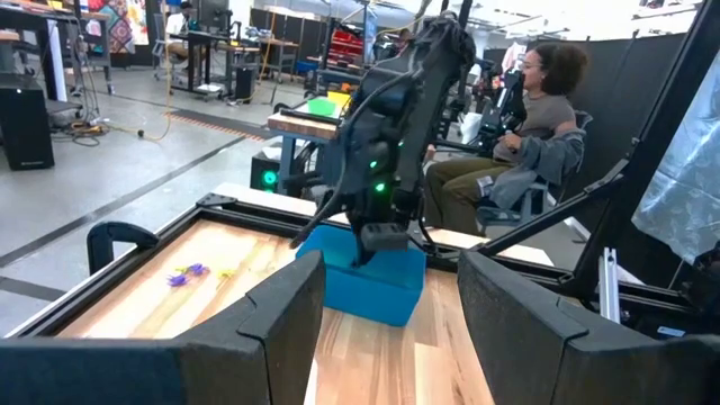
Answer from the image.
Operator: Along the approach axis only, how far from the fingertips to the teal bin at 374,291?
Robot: 327mm.
